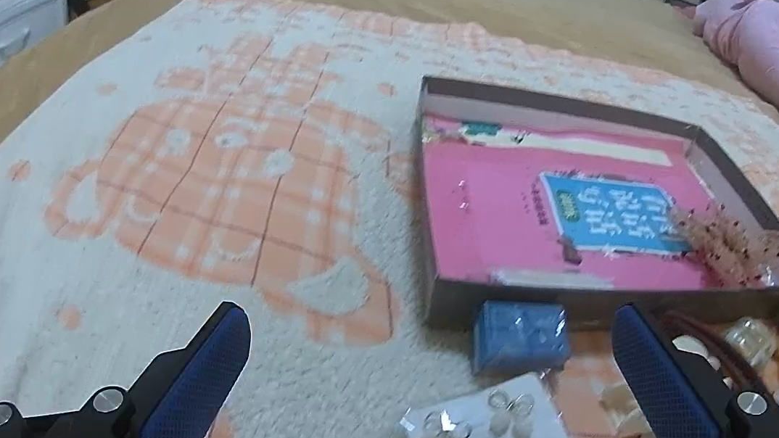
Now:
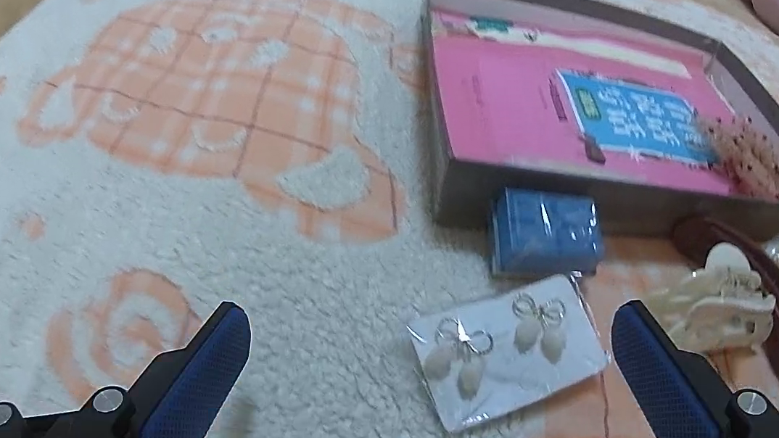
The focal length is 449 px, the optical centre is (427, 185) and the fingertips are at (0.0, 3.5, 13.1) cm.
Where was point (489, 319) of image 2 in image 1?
[469, 412]
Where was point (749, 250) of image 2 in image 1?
[709, 338]
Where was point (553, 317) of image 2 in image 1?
[522, 410]
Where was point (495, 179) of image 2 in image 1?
[476, 292]
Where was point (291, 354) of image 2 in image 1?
out of view
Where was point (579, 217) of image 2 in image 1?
[549, 323]
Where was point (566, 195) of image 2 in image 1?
[538, 304]
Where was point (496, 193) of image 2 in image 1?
[478, 303]
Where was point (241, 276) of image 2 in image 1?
[262, 374]
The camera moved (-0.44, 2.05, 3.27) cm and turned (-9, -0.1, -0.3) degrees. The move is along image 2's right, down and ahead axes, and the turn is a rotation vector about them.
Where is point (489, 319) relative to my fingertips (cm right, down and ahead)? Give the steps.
In image 1: (469, 412)
Lens distortion: large, but it has little effect on this depth
With the camera's turn undone = (469, 412) rotated by (9, 0.1, 0.3) degrees = (466, 330)
Parallax in x = 466 - 489 = -23 px
Pixels from centre = 466 - 427 = 39 px
Depth = (focal length * move right - pixels from centre * move ahead) / parallax = (449 * (-0.44) - 39 * 3.27) / (-23) = (-197.56 - 127.53) / (-23) = -325.09 / (-23) = 14.1 cm
Right of the camera ~ 2.0 cm
Down from the camera ~ 4.4 cm
Offset = (right, down, depth) - fingertips = (2.0, 4.4, 14.1) - (0.0, 3.5, 13.1) = (2.0, 0.9, 1.0) cm
If I closed now, would that point be between the fingertips? maybe
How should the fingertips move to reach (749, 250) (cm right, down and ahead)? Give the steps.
In image 1: (709, 338)
Lens distortion: too large to triangulate
Depth by eye ~ 17.9 cm
Right of the camera ~ 16.0 cm
Down from the camera ~ 3.2 cm
Offset = (right, down, depth) - fingertips = (16.0, 3.2, 17.9) - (0.0, 3.5, 13.1) = (16.0, -0.3, 4.8) cm
If I closed now, would that point be between the fingertips? no
